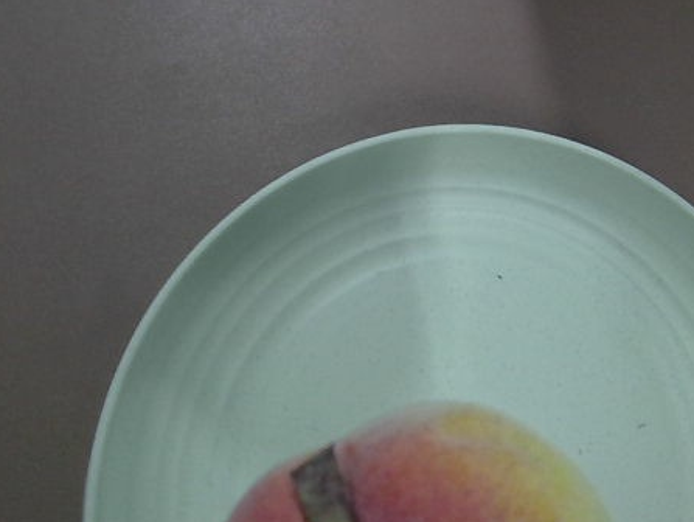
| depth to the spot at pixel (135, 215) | 24 centimeters |
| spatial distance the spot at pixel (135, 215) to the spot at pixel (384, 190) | 8 centimeters |
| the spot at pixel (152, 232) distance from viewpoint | 24 centimeters |
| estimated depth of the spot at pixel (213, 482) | 23 centimeters |
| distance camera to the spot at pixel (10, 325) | 23 centimeters |
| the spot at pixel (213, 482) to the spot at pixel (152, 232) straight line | 8 centimeters |
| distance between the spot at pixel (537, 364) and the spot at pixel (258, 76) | 14 centimeters |
